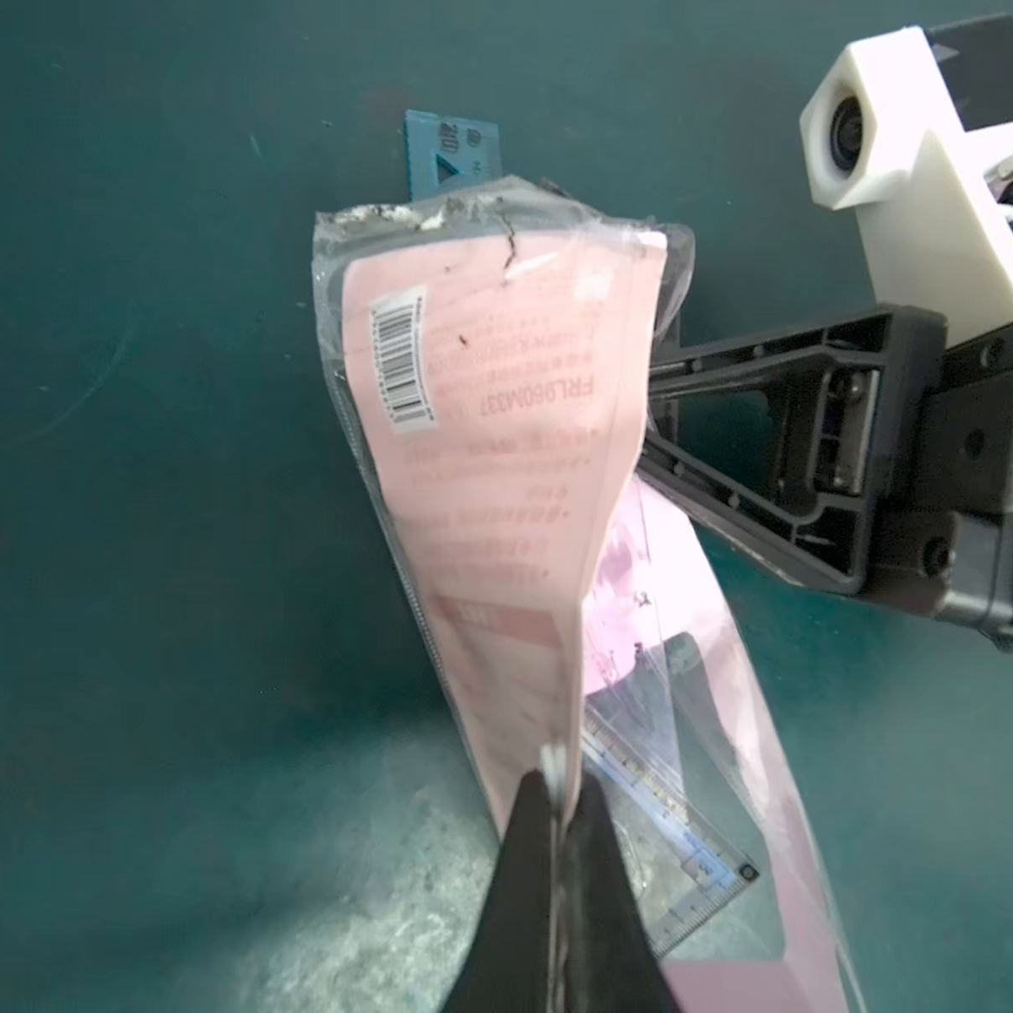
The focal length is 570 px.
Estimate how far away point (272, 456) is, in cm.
14.9
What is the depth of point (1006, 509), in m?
0.112
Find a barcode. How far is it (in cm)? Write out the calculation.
Pixel: (398, 314)
Endpoints: (397, 295), (408, 430)
Size in pixels = sqrt((408 - 397)^2 + (430 - 295)^2) = 135 px
Actual size: about 2.5 cm
Distance = focal length * actual size / size in pixels = 570 * 2.5 / 135 = 10.6 cm
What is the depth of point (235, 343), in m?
0.150
